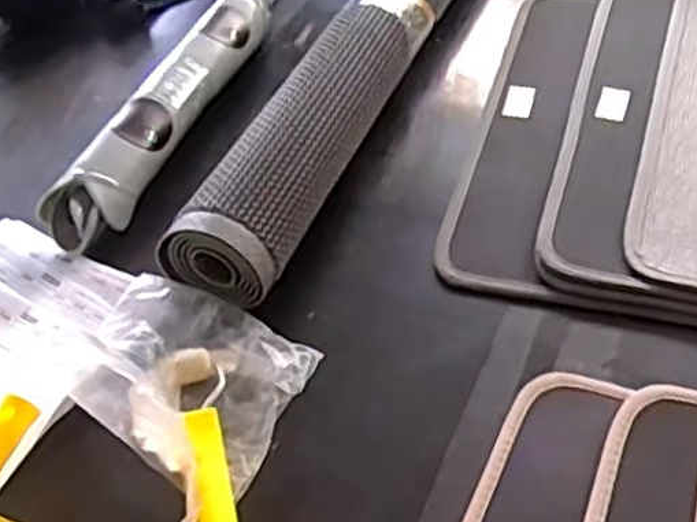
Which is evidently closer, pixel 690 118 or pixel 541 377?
pixel 541 377

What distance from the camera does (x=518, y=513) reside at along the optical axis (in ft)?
1.922

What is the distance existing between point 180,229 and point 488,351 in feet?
0.827

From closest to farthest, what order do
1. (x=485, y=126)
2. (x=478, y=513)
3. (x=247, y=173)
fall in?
1. (x=478, y=513)
2. (x=247, y=173)
3. (x=485, y=126)

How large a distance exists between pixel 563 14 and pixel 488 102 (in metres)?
0.156

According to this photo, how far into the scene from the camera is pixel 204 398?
666 millimetres

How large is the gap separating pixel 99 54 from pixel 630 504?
69.8 centimetres

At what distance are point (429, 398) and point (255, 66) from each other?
427 millimetres

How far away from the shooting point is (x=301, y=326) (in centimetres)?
70.2

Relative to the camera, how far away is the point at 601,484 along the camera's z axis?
59.4 cm

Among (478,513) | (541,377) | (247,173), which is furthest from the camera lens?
(247,173)

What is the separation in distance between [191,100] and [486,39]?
318 mm

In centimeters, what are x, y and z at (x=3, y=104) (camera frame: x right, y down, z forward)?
(-33.0, -14.9, 88.7)

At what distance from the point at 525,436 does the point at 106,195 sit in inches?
15.47

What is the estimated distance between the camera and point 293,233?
761mm

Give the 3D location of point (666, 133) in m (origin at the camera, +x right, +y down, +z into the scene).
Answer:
(0.285, -0.113, 0.817)

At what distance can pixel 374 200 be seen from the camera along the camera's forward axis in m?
0.805

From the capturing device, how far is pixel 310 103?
2.699ft

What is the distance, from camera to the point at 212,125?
87.3 centimetres

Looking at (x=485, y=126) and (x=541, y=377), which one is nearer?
(x=541, y=377)

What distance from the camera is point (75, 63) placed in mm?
960

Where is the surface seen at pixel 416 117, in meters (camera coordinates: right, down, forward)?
(0.066, -0.138, 0.883)

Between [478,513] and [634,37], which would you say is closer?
[478,513]
